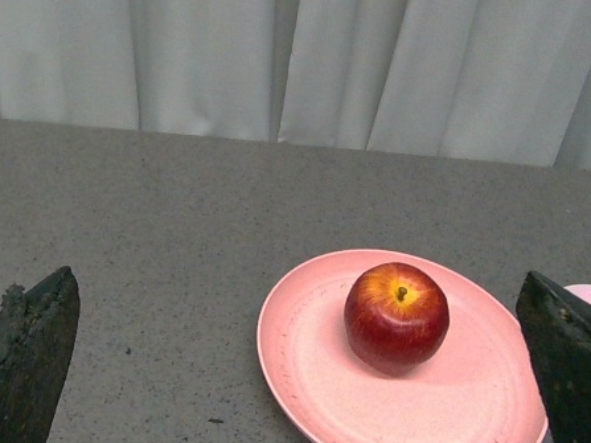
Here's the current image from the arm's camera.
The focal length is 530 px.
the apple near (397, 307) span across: 8 cm.
